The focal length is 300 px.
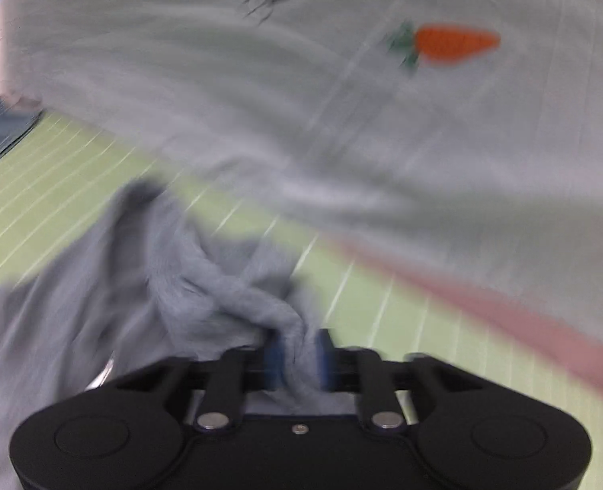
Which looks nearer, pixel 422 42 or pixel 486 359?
pixel 422 42

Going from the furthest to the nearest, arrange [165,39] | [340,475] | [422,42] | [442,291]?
[442,291], [165,39], [422,42], [340,475]

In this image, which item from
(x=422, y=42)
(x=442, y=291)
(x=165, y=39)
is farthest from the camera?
(x=442, y=291)

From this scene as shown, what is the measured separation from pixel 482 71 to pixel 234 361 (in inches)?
8.49

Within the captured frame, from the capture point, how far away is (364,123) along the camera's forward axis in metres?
0.202

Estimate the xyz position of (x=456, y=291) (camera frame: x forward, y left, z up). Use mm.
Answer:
(258, -150, -44)

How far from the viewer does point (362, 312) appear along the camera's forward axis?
226 mm

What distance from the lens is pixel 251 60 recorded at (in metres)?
0.196

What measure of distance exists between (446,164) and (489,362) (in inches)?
7.27

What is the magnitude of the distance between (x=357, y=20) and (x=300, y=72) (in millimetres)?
58

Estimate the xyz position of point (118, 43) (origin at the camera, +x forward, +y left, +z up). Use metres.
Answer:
(0.184, 0.166, 0.185)

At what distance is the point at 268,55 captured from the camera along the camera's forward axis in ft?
0.621

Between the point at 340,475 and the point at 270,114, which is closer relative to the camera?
the point at 340,475

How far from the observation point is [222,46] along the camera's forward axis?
19.3cm

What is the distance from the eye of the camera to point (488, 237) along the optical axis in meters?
0.223

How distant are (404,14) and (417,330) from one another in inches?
9.33

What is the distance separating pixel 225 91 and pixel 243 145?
51 mm

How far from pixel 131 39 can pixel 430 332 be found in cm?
37.0

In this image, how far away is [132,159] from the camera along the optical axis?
0.262m

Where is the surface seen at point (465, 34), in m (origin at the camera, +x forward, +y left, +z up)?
(0.136, -0.107, 0.140)

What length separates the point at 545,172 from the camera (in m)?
0.166

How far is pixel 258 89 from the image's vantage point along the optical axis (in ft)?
0.693

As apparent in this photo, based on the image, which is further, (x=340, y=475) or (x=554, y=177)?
(x=554, y=177)
